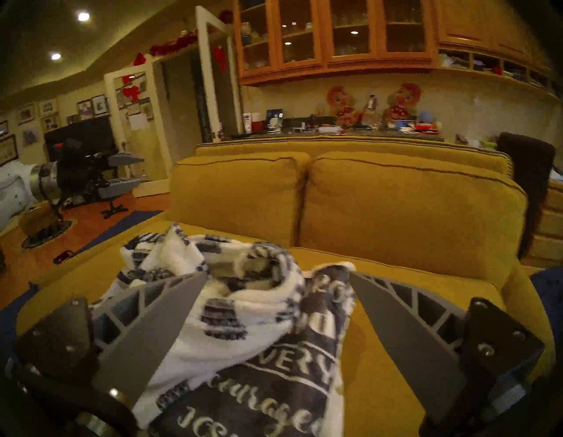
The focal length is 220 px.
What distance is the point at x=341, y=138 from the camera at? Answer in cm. Estimated at 80.1 cm.
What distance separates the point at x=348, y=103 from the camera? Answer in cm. It's 192.6 cm away.
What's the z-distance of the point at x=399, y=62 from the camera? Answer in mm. Looks like 1385 mm.
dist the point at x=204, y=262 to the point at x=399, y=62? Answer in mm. I'd say 1914 mm.
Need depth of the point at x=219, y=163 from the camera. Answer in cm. Around 84.0 cm.
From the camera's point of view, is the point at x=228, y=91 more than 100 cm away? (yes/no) yes
